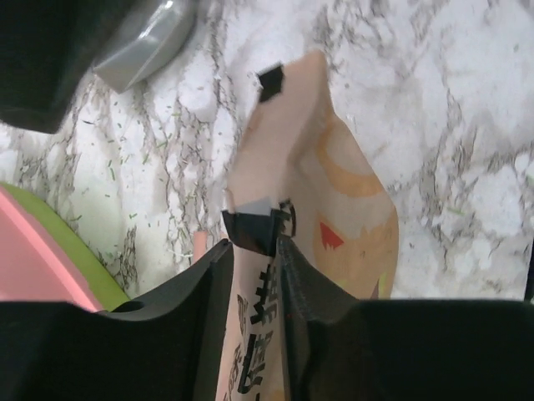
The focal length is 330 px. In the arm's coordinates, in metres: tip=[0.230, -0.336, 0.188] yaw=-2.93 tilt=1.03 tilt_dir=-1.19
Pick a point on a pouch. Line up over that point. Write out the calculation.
Pouch: at (334, 192)
Spot straight below the gripper: (254, 245)
Offset right in the picture: about 0.034 m
Offset up in the picture: about 0.029 m
Picture right, in the arm's axes = (cos(yaw), sin(yaw)) = (cos(-2.93), sin(-2.93)) = (-0.978, -0.210)
Picture up, in the arm's axes = (-sin(yaw), cos(yaw)) = (0.210, -0.978)
Move = offset right * picture right + offset up * picture up = 0.034 * (-0.978, -0.210) + 0.029 * (0.210, -0.978) = (-0.027, -0.036) m
Target = tip + move = (0.230, -0.336) + (-0.027, -0.036) = (0.203, -0.372) m
Distance to move = sqrt((-0.027)^2 + (-0.036)^2) = 0.045 m
Lined up before moving (within 0.02 m)? 0.045 >= 0.02, so no
